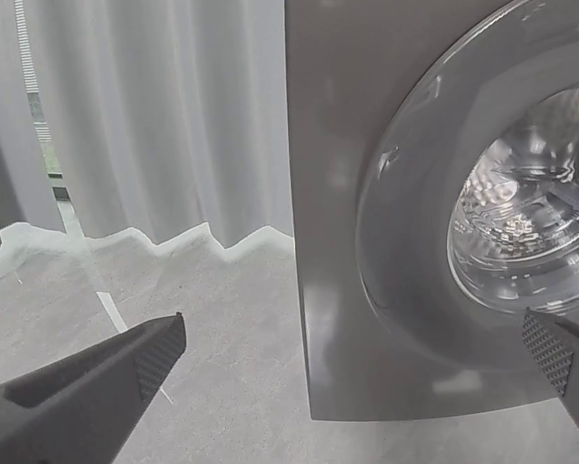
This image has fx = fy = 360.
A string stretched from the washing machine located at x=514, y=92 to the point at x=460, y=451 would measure 60.6 centimeters.
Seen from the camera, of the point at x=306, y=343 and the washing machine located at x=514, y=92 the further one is the point at x=306, y=343.
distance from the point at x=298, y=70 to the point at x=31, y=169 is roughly 95.8 centimeters
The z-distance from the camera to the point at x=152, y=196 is 94.8 centimeters.
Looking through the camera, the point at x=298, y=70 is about 26.3 centimeters away.
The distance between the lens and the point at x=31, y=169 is 89.7 centimeters.
